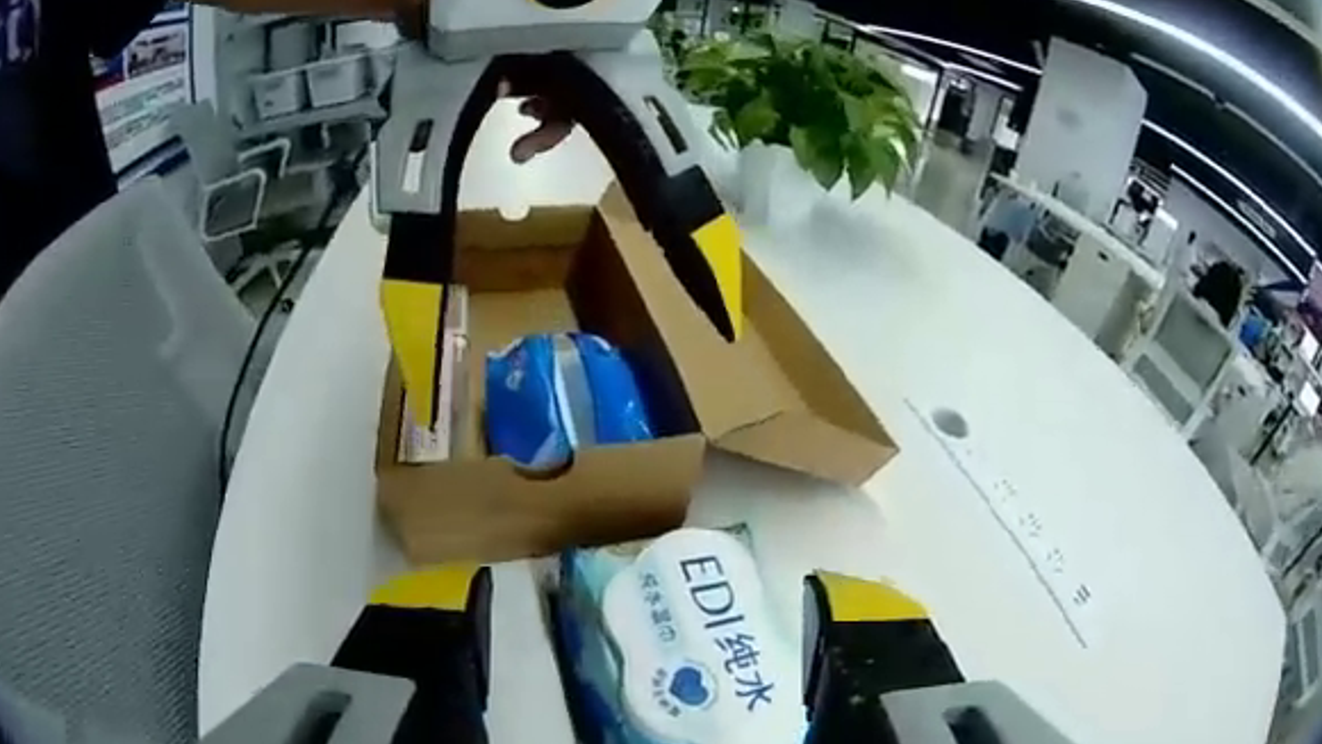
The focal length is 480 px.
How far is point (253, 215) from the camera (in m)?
1.329
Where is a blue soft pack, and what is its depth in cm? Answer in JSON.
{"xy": [556, 392], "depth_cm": 26.7}
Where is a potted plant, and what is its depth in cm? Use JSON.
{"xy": [820, 96], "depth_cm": 55.5}
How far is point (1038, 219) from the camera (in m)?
2.882
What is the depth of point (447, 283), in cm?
14.1
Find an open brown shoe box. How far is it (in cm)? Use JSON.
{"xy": [556, 499], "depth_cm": 21.6}
